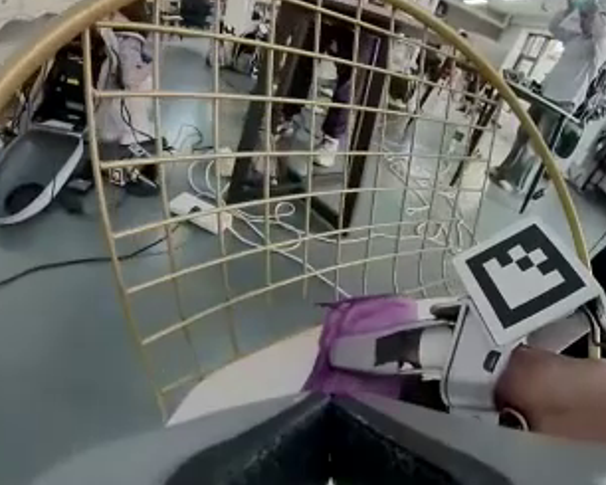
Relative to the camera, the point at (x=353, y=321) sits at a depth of 249 millimetres.
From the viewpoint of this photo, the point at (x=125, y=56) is 994 millimetres away.
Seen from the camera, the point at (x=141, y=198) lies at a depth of 1026 millimetres.
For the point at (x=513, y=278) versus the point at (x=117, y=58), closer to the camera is the point at (x=513, y=278).
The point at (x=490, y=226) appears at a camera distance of 1493 millimetres.
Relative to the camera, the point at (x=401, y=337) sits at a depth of 184 millimetres.
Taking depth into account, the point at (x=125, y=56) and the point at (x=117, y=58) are 33 millimetres apart.
